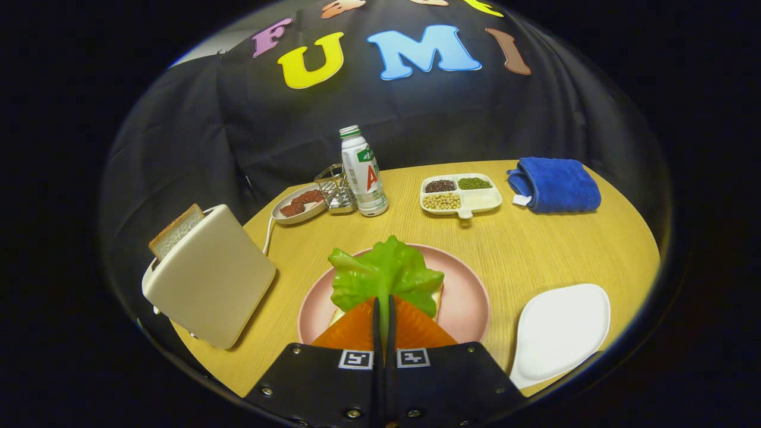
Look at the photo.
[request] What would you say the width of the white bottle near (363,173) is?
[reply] Approximately 6.1 cm.
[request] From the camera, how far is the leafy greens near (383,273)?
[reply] Approximately 16.0 cm.
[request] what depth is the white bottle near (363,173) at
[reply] Approximately 34.8 cm.
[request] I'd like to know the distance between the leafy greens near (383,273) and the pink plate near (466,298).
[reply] Approximately 10.4 cm.
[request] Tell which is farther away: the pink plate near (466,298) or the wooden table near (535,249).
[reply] The wooden table.
